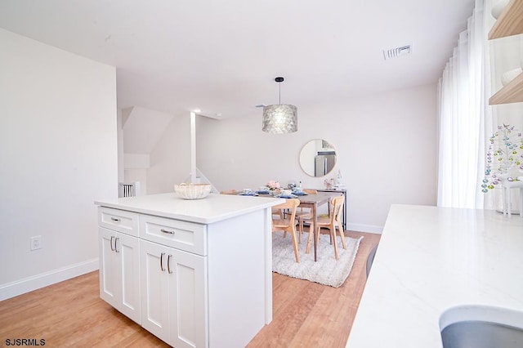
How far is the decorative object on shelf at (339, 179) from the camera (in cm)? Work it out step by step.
Edges: (338, 169), (339, 189)
Real span: about 36.4 cm
Span in the image = sqrt((339 - 338)^2 + (189 - 169)^2) = 20 px
Focal length: about 240 px
Distance = focal length * real span / span in the image = 240 * 36.4 / 20 = 436.8 cm
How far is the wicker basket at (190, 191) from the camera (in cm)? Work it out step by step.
Edges: (174, 189), (211, 189)
Real span: about 28.4 cm
Span in the image = 211 - 174 = 37 px
Distance = focal length * real span / span in the image = 240 * 28.4 / 37 = 184.2 cm
